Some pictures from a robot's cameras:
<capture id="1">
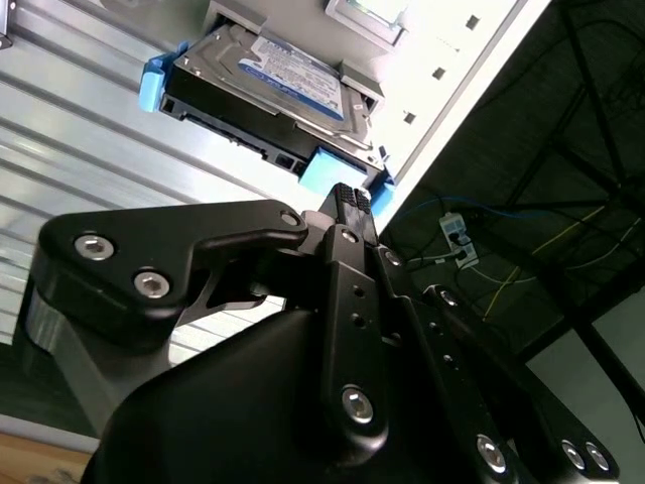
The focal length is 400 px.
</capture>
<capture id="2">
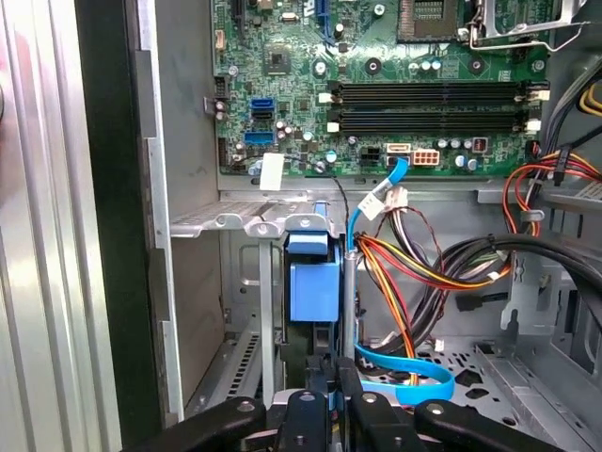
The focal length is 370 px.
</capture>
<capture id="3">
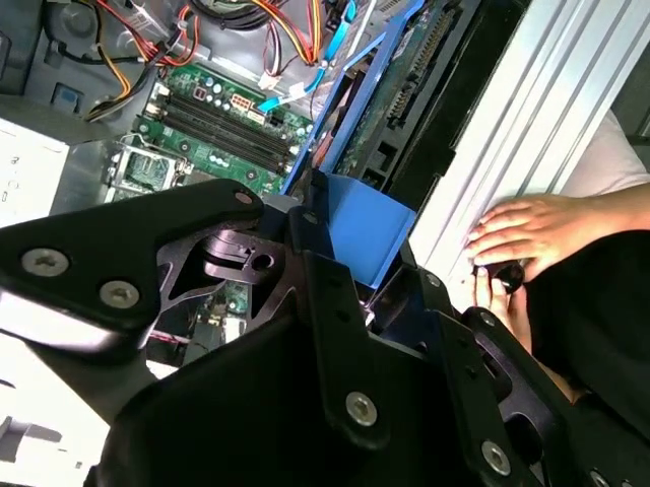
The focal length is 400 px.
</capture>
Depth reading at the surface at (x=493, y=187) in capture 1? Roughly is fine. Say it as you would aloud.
One thousand two hundred eighty millimetres.
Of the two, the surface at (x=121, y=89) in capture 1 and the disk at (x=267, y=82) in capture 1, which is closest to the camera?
The disk at (x=267, y=82) in capture 1.
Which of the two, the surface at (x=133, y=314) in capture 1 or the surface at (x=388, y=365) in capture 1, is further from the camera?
The surface at (x=388, y=365) in capture 1.
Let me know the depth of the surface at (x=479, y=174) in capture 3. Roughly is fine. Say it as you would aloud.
Five hundred twenty-two millimetres.
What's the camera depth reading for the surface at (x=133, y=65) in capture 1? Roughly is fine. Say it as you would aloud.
Three hundred five millimetres.
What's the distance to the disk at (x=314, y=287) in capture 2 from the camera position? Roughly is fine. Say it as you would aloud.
One hundred sixty-one millimetres.
